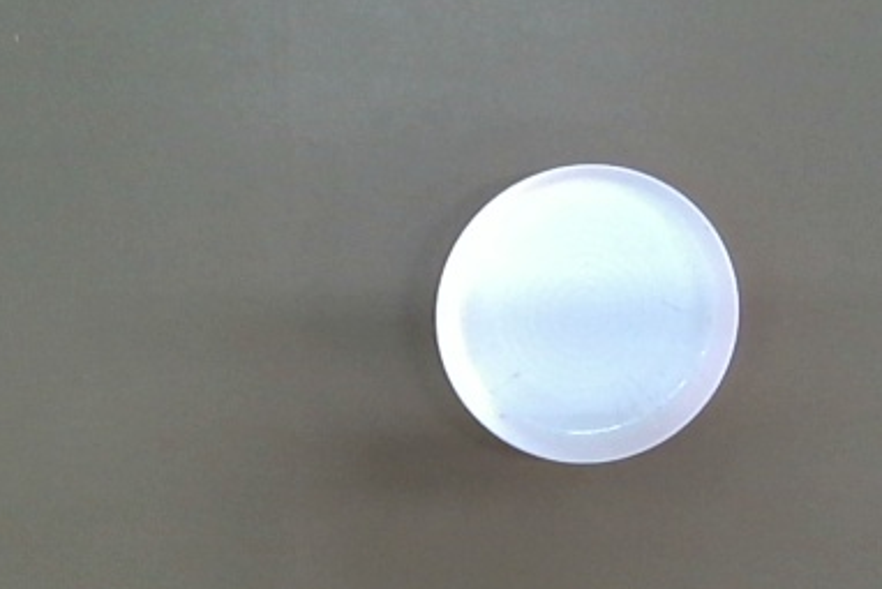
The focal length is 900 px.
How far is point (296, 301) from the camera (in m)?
0.556
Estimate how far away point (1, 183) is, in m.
0.539
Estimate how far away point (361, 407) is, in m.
0.569
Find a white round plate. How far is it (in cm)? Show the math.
Location: (585, 308)
Endpoints: (480, 420), (694, 207)
Size in the image = sqrt((694 - 480)^2 + (420 - 207)^2) = 302 px
Actual size ≈ 18.4 cm
Distance = focal length * actual size / size in the image = 900 * 18.4 / 302 = 54.8 cm
